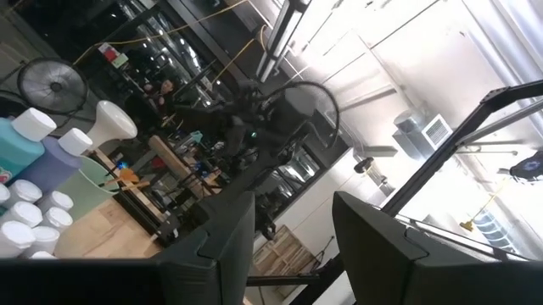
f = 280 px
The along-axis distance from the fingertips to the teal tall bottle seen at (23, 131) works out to 6 in.
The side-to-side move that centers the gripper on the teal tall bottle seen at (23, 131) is 10 in left.
